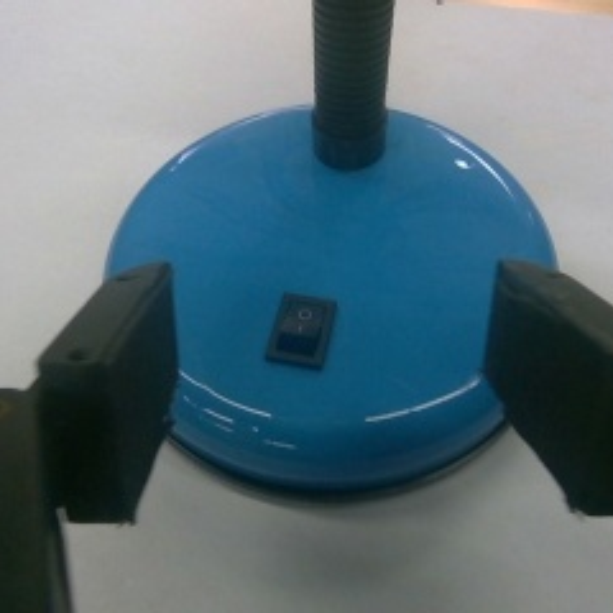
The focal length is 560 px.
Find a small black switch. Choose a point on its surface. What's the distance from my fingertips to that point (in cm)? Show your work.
Where the fingertips would meet: at (336, 338), depth ≈ 11.2 cm
Small black switch: at (300, 333), depth ≈ 14.8 cm
Ahead = object depth - fingertip depth = 14.8 - 11.2 = 3.6 cm
Right of the fingertips ≈ -0.7 cm
Down from the fingertips ≈ 0.1 cm
Distance = √(ahead² + right² + down²) = √(3.6² + (-0.7)² + 0.1²) = 3.7 cm
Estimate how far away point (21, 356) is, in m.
0.177
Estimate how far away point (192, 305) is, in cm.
15.7
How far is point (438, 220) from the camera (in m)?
0.170
